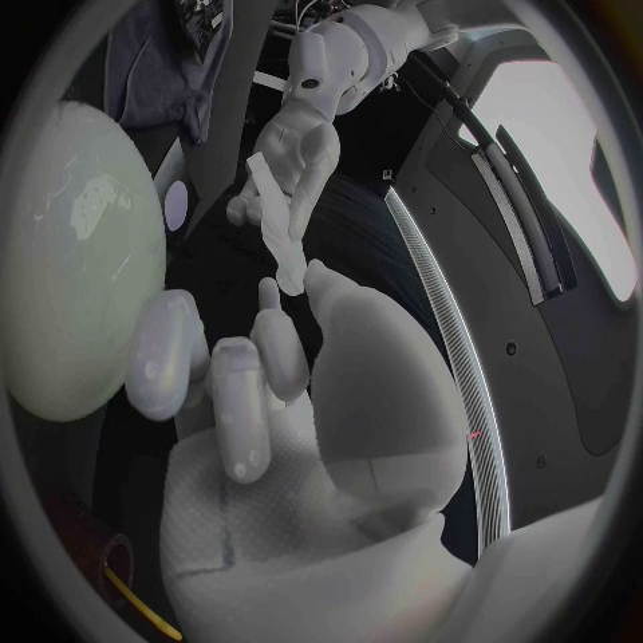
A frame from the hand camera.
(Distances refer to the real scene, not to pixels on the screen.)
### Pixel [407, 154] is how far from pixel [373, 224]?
1.36 m.

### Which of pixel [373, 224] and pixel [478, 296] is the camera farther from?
Pixel [373, 224].

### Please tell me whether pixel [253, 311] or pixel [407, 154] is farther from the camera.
Pixel [407, 154].

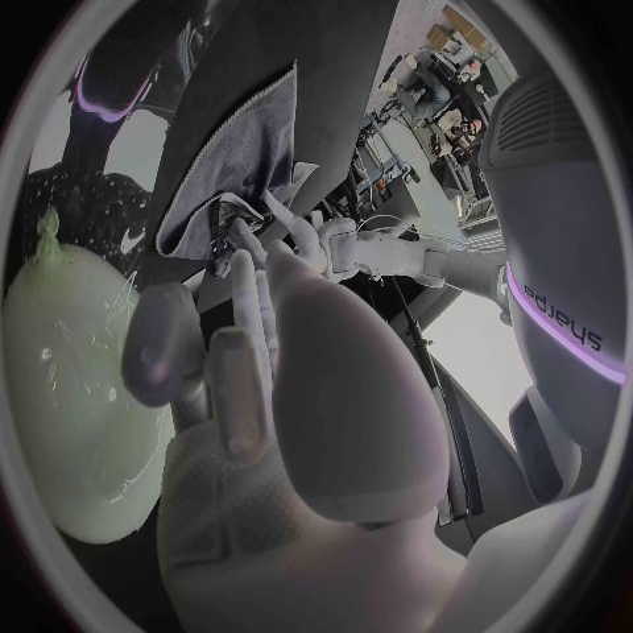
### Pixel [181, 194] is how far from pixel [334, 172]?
0.40 m.

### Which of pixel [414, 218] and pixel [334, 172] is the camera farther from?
Pixel [414, 218].

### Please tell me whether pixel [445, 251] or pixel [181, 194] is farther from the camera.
Pixel [445, 251].

